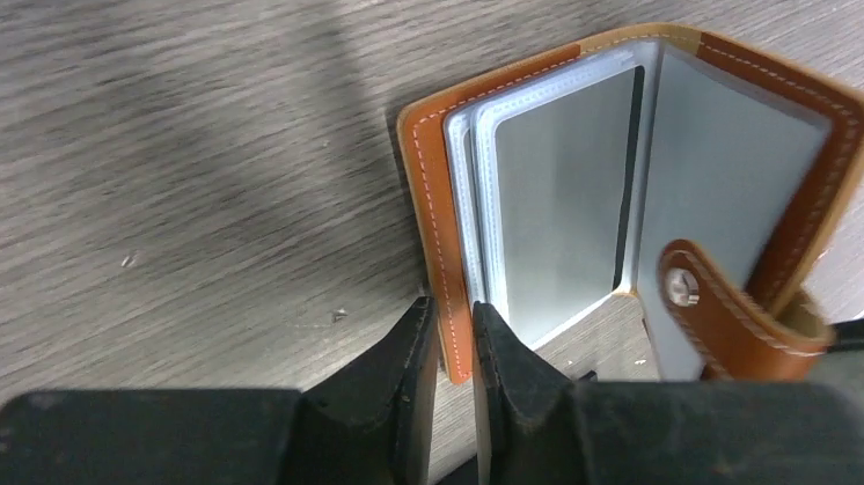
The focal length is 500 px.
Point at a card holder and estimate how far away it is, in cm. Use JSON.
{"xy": [653, 142], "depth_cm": 16.3}
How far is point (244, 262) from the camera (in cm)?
11.8
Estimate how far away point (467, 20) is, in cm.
11.7
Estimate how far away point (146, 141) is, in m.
0.094
